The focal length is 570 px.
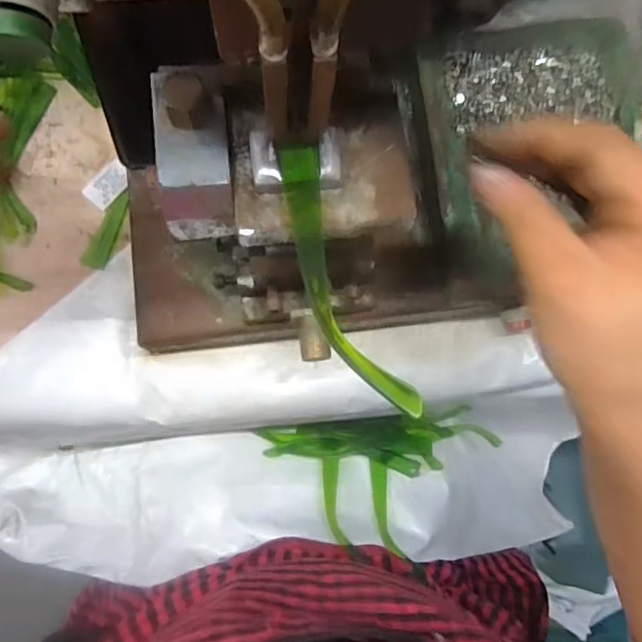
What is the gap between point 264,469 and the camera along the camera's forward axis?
1.545 ft

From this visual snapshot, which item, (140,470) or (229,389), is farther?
(140,470)

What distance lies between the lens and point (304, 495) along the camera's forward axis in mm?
461

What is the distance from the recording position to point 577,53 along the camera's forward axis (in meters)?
0.392

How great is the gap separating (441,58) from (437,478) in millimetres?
331

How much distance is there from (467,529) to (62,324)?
1.275 ft

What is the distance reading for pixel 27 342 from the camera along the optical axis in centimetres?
39.1

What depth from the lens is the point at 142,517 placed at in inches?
18.70

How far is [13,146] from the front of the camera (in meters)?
0.424

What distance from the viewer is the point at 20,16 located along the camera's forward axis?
16.5 cm

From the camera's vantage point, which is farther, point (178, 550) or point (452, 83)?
point (178, 550)

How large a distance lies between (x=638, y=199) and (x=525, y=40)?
24.3 cm

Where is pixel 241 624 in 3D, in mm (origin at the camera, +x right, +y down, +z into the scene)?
(-39, 151, 290)

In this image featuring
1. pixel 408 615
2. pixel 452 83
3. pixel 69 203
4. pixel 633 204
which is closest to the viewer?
pixel 633 204

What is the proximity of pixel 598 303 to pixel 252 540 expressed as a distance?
0.317 metres

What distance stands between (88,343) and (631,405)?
337mm

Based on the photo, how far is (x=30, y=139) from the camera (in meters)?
0.429

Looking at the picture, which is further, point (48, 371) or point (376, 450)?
point (376, 450)

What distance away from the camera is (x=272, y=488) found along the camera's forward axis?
0.461 m

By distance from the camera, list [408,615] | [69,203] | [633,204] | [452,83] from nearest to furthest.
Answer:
[633,204] → [408,615] → [452,83] → [69,203]

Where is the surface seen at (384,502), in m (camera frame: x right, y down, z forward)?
(0.053, 0.150, 0.482)

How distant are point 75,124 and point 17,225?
0.088m

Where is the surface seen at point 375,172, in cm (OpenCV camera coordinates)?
(2.4, -6.6, 25.1)
